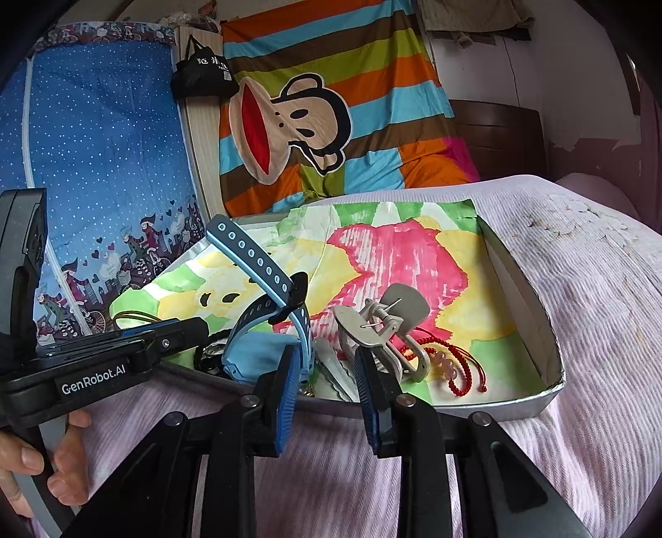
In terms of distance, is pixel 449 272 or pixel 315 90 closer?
pixel 449 272

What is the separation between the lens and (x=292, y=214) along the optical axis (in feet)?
1.08

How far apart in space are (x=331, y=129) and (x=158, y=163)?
0.88 m

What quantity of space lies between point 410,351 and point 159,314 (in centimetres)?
23.5

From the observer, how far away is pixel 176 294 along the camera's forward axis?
24.6 cm

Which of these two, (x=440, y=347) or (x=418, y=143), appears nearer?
(x=440, y=347)

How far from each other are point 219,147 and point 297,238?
121.4cm

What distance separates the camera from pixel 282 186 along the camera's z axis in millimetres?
1120

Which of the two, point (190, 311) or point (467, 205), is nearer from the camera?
point (190, 311)

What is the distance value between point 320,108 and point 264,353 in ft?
4.69

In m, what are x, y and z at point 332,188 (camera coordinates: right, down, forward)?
(0.029, -0.467, 1.130)

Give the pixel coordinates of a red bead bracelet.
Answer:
(451, 364)

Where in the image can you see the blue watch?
(257, 327)

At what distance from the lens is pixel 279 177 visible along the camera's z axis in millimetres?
1110

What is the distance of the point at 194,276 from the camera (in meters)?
0.28

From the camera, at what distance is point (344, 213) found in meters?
0.31

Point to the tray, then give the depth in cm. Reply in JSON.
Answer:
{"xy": [534, 306], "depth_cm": 13.6}

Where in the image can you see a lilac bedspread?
(600,290)

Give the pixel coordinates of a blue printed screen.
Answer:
(95, 174)

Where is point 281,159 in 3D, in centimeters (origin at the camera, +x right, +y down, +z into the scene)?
(-22.1, -62.7, 110.8)

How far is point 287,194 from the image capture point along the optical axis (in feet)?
3.71

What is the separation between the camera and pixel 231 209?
1.25 meters
